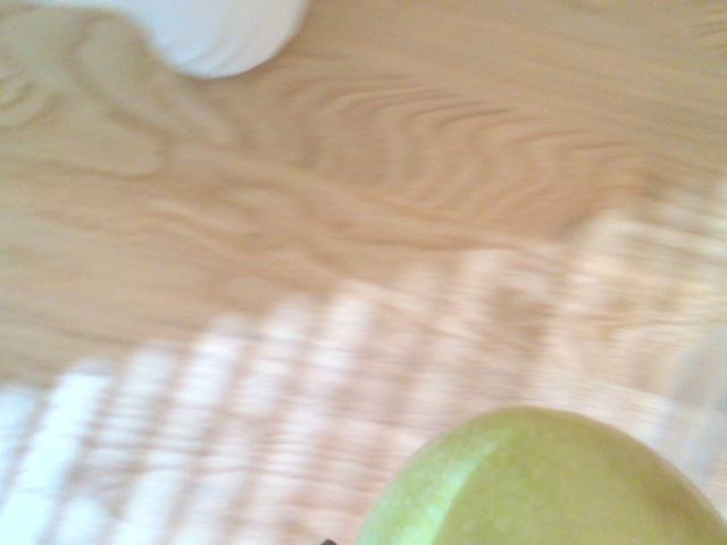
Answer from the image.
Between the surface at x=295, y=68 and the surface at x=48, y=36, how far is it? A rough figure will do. About 105 mm.
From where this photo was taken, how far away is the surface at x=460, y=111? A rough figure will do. About 298 mm.
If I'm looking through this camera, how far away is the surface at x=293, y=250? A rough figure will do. About 290 mm.
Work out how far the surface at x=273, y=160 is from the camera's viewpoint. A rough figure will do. About 293 mm.
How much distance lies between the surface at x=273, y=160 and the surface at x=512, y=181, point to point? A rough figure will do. About 103 mm.
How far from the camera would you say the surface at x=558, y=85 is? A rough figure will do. About 300 mm.
